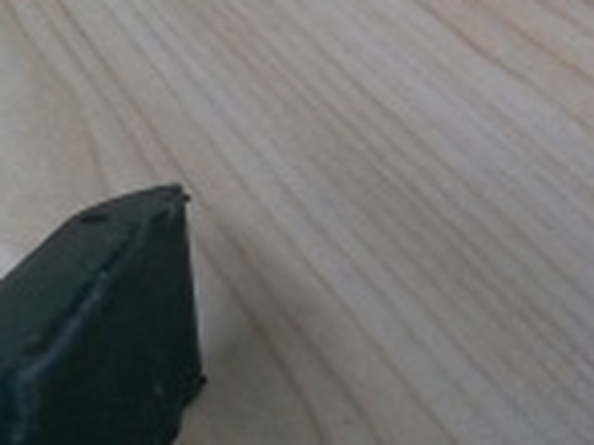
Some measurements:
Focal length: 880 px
- How far is point (297, 370) away from point (191, 317)? [inches]
- 0.7 inches.
- Estimate depth: point (191, 317). [inches]
- 3.6 inches.
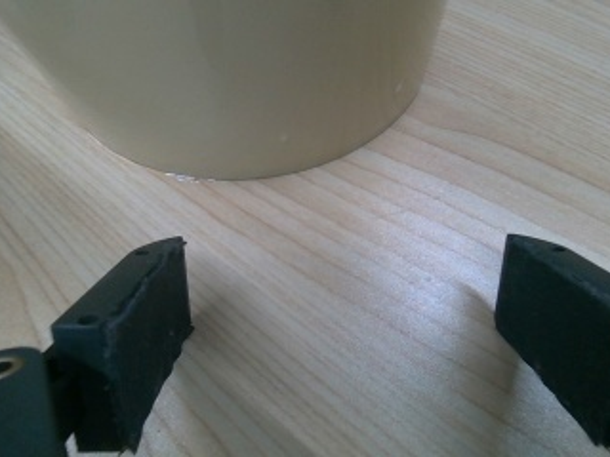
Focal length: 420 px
- How far is point (105, 195) away from point (561, 40)? [inches]
- 6.6 inches.
- Estimate depth: point (471, 227). [inches]
- 4.5 inches.
